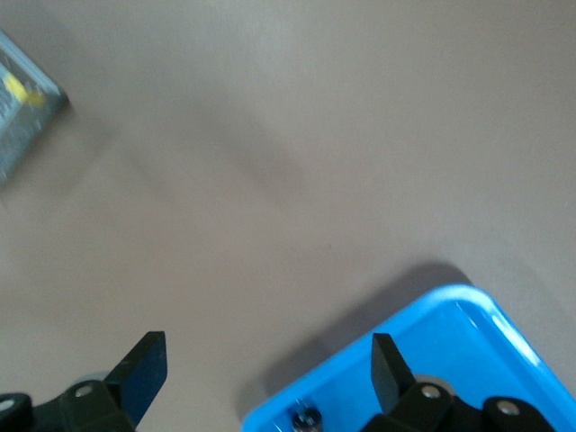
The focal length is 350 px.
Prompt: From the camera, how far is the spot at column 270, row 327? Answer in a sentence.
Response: From the lens, the spot at column 270, row 327 is about 33.4 centimetres away.

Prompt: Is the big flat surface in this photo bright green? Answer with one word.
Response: No

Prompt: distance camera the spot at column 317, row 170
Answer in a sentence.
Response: Along the camera's viewing axis, the spot at column 317, row 170 is 30.3 centimetres out.

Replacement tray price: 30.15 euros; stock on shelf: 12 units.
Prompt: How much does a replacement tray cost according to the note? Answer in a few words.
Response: 30.15 euros

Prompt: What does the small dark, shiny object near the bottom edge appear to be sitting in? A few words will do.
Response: In the blue tray

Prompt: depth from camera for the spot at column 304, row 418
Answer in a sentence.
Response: In this image, the depth of the spot at column 304, row 418 is roughly 32.7 centimetres.

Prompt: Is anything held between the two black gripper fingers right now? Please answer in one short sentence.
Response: No, nothing is held between the gripper fingers.

